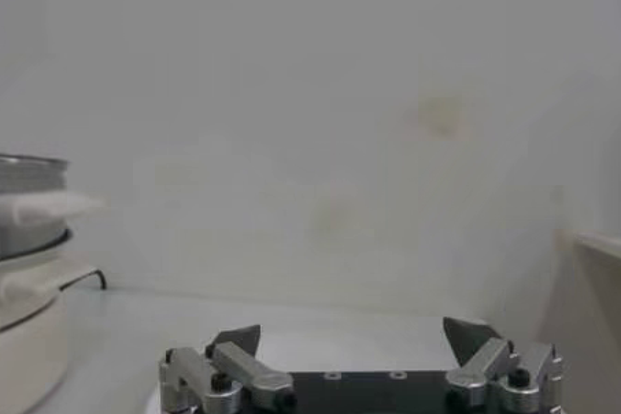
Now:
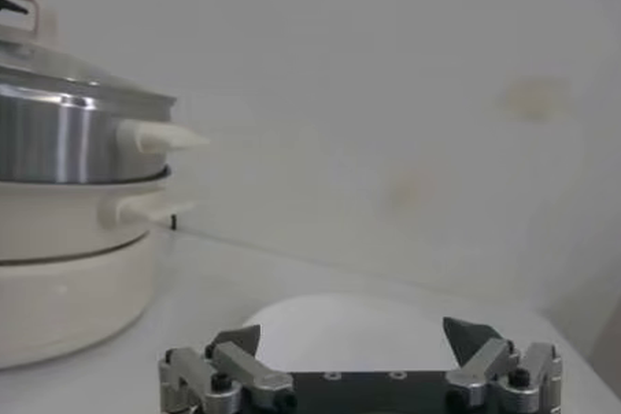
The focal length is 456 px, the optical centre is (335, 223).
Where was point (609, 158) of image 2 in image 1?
[516, 163]
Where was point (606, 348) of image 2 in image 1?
[546, 343]
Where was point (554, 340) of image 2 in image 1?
hidden
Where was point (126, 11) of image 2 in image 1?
[30, 78]
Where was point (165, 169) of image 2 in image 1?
[65, 233]
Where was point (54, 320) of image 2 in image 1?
out of view
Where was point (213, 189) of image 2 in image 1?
[141, 243]
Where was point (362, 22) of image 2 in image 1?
[266, 64]
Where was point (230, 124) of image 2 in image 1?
[151, 176]
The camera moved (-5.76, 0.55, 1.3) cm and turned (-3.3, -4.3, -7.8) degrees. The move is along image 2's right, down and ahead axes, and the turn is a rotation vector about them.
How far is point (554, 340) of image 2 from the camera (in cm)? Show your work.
Same point in image 1: hidden, so can't triangulate
Estimated depth ≈ 63.4 cm
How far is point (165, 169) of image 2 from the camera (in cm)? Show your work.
Same point in image 1: (65, 233)
Lens distortion: small
Without the rotation = (65, 233) rotated by (3.3, 4.3, 7.8) degrees = (111, 174)
Disparity in x = 111 − 165 = -54 px
Pixels from centre = 111 − 335 = -224 px
Depth = (focal length × move right − pixels from centre × move ahead) ÷ disparity = (456 × (-5.76) − (-224) × 1.3) ÷ (-54) = (-2626.56 − (-291.2)) ÷ (-54) = -2335.36 ÷ (-54) = 43.2 cm
